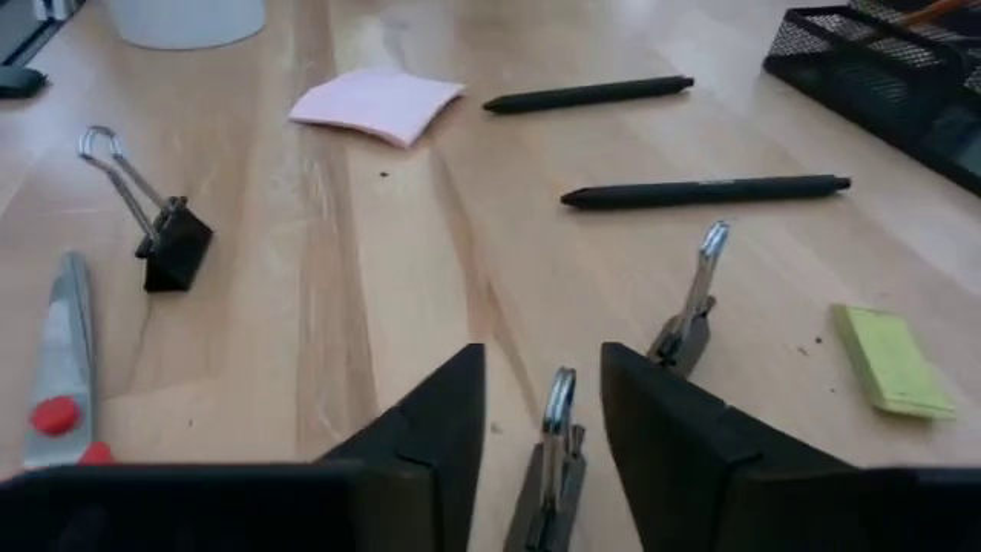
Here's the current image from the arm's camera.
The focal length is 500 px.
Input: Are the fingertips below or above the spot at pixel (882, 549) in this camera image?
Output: Above
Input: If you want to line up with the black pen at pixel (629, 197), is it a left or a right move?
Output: Right
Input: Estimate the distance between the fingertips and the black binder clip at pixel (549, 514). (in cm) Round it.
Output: 4 centimetres
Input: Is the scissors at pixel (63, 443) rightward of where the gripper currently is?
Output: No
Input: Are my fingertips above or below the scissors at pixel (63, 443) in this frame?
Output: Above
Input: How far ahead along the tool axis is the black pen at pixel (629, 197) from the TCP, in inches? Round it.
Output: 5 inches
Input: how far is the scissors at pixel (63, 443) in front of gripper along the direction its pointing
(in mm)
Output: 12 millimetres
